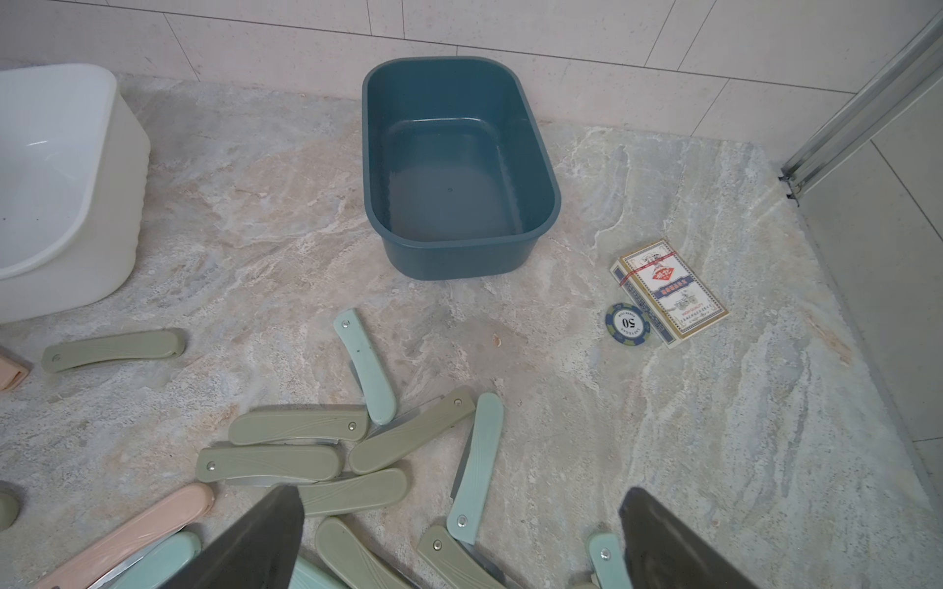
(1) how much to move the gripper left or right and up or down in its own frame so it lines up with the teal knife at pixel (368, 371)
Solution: left by 7.6 cm; down by 7.7 cm
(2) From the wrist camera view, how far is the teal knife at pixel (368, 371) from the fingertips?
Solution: around 19.3 cm
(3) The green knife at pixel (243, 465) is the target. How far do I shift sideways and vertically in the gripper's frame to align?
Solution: left by 15.6 cm; down by 11.2 cm
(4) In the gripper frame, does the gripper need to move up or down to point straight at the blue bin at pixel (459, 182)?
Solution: up
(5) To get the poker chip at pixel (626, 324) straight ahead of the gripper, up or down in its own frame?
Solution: down
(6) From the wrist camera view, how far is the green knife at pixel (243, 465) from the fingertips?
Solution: around 21.8 cm
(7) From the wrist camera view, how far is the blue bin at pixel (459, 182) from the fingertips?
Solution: around 33.3 cm
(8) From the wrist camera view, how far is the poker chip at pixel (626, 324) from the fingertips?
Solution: around 26.3 cm
